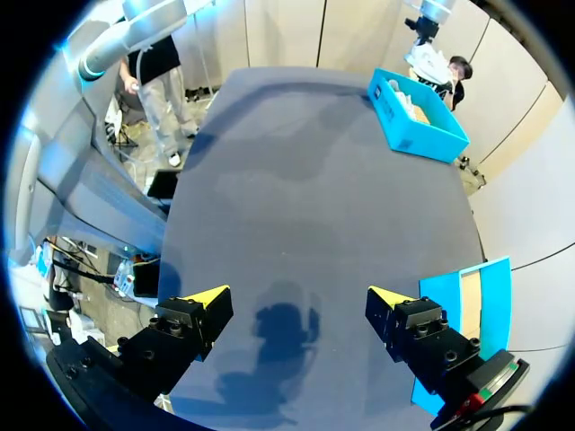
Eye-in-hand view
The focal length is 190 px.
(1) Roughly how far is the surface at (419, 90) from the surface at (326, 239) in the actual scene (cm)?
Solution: 82.0 centimeters.
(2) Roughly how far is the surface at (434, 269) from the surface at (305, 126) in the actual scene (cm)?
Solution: 57.0 centimeters.
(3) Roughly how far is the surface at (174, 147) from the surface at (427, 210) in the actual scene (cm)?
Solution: 175.4 centimeters.
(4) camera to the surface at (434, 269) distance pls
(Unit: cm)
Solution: 40.3 centimeters.
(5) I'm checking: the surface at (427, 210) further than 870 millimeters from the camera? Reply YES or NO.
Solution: NO.
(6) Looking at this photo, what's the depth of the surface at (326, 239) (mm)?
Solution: 419 millimeters.
